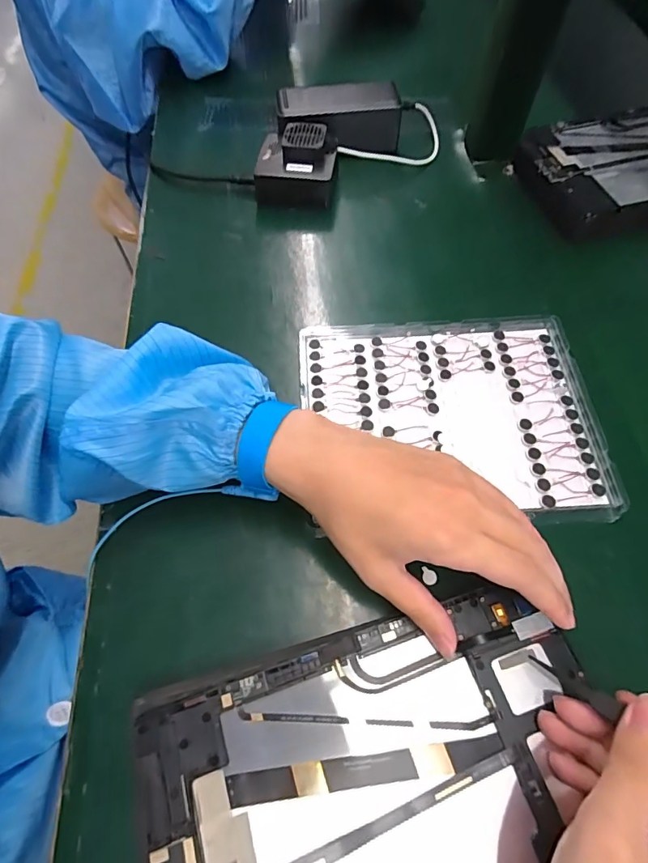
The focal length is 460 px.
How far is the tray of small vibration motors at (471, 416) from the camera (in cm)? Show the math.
Endpoints: (302, 405), (587, 395)
True span: about 21.2 cm
Span in pixels = sqrt((587 - 302)^2 + (405 - 395)^2) = 285 px
Depth = focal length * true span / span in pixels = 460 * 21.2 / 285 = 34.2 cm
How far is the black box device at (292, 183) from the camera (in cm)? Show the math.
Endpoints: (253, 172), (335, 171)
True span: about 8.1 cm
Span in pixels = sqrt((335 - 253)^2 + (172 - 171)^2) = 82 px
Depth = focal length * true span / span in pixels = 460 * 8.1 / 82 = 45.4 cm
